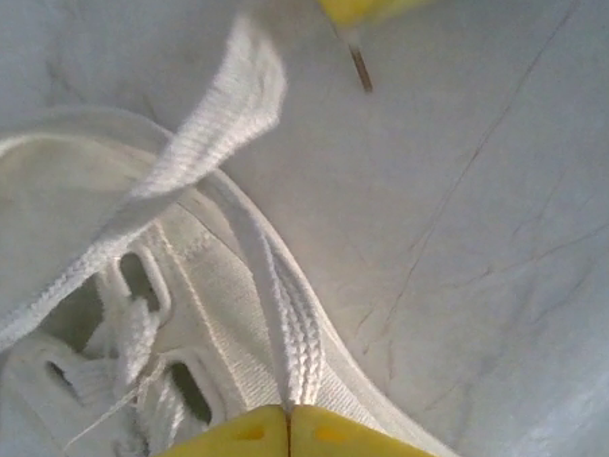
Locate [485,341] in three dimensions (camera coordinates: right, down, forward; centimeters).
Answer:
(6.1, 3.8, 18.1)

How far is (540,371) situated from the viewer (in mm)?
179

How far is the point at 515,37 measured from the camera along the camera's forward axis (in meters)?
0.17

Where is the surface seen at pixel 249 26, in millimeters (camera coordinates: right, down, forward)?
(-19, -70, 183)

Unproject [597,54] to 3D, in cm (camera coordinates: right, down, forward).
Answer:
(9.4, -5.6, 17.3)

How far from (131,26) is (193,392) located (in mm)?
130

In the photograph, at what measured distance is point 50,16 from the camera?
190 mm

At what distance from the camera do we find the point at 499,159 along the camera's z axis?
0.18 m

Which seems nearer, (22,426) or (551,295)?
(551,295)

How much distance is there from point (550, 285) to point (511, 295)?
1.3 centimetres

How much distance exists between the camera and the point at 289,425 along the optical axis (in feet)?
0.27

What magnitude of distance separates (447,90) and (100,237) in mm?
130

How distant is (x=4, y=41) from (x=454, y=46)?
0.16 metres

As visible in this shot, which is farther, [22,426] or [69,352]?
[22,426]

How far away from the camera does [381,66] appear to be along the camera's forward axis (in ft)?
0.59

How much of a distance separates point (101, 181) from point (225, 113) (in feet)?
0.17

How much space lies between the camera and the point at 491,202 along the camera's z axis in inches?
7.02

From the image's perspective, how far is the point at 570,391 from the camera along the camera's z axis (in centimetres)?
17.9

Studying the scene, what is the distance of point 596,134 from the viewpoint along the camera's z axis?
174 mm

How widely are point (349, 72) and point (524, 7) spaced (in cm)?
6.0
